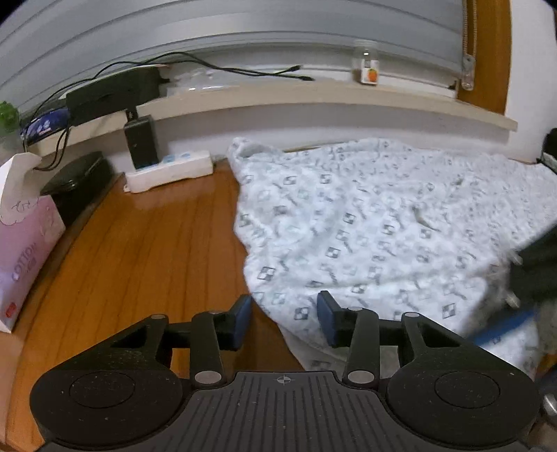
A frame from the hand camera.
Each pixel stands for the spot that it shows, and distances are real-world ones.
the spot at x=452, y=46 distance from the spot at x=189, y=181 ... 62cm
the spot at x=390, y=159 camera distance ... 36cm
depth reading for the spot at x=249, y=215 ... 24cm
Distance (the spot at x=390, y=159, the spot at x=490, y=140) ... 38cm
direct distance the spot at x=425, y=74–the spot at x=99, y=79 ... 63cm
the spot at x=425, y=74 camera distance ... 45cm
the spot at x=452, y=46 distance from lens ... 38cm
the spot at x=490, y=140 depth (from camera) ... 47cm
